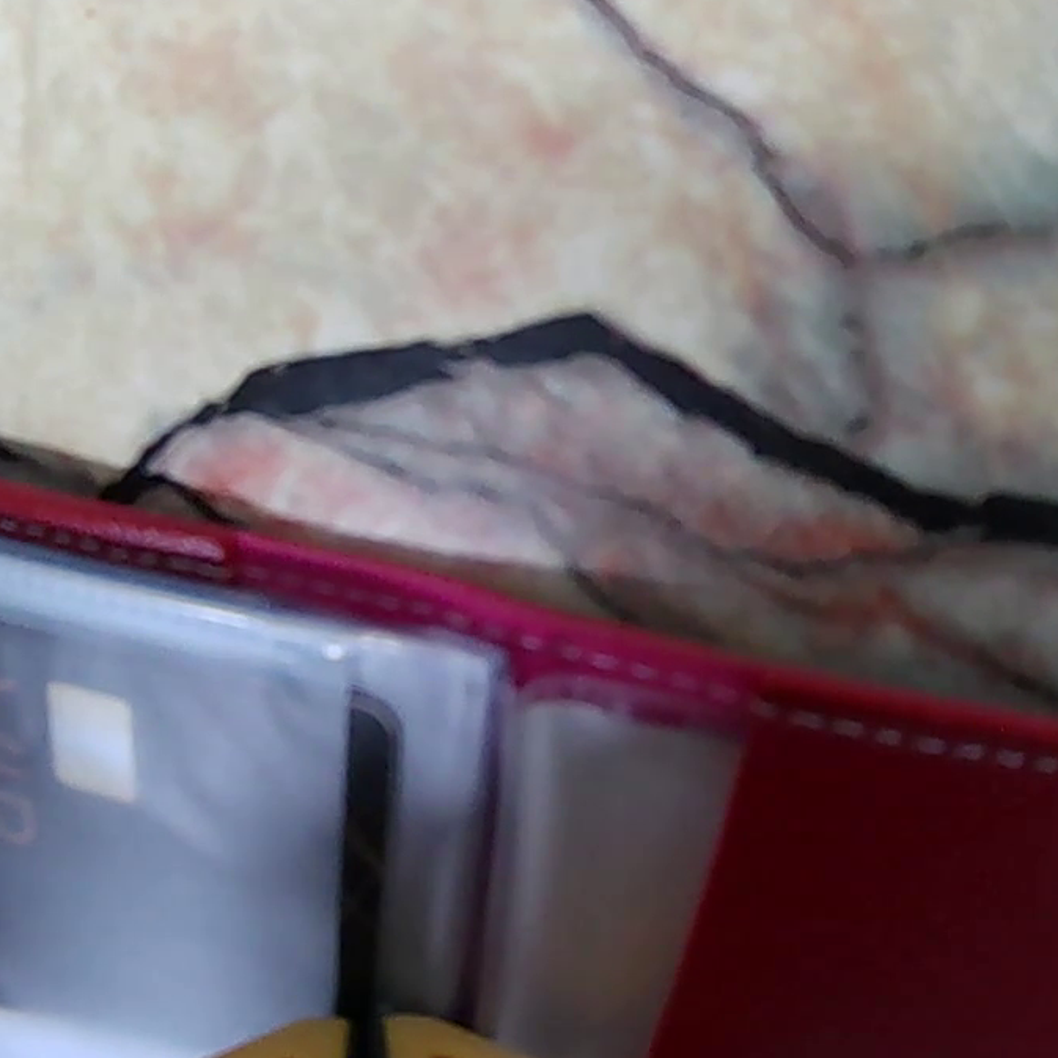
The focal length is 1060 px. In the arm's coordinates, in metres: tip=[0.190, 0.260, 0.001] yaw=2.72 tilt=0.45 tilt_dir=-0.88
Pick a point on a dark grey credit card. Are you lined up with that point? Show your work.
Dark grey credit card: pixel (145, 832)
Spot straight below the gripper: (399, 973)
Offset right in the image ~ -0.022 m
Offset up in the image ~ 0.014 m
Image right, in the arm's axes = (cos(yaw), sin(yaw)) = (cos(2.72), sin(2.72)) = (-0.912, 0.409)
Image up, in the arm's axes = (-sin(yaw), cos(yaw)) = (-0.409, -0.912)
Move = offset right * image right + offset up * image up = -0.022 * (-0.912, 0.409) + 0.014 * (-0.409, -0.912) = (0.014, -0.022) m
New position = tip + move = (0.190, 0.260) + (0.014, -0.022) = (0.204, 0.238) m
Length of the move = sqrt(0.014**2 + (-0.022)**2) = 0.026 m
Lined up (within 0.02 m)? 0.026 >= 0.02, so no
